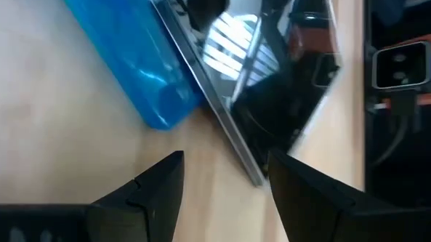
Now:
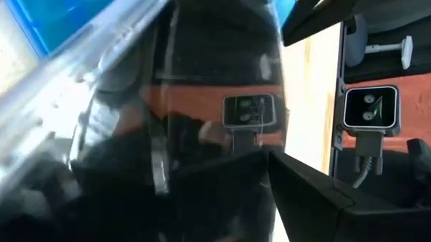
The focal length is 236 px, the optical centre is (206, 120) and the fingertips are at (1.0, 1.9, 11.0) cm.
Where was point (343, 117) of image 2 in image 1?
[373, 80]
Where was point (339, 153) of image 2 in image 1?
[374, 117]
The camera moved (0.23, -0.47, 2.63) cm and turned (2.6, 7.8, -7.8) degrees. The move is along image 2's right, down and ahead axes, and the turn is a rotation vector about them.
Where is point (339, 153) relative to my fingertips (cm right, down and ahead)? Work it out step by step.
Match in image 1: (374, 117)
Lens distortion: small, but the shift is too small to rely on once the turn is undone
Depth by eye ~ 24.5 cm
Right of the camera = (x - centre x) * depth / focal length = (339 - 206) * 24.5 / 236 = 13.8 cm
Down from the camera = (y - centre y) * depth / focal length = (153 - 120) * 24.5 / 236 = 3.4 cm
From the fingertips = (right, down, depth) - fingertips = (13.8, 3.4, 24.5) - (1.0, 1.9, 11.0) = (12.8, 1.5, 13.5) cm
Between the fingers? no
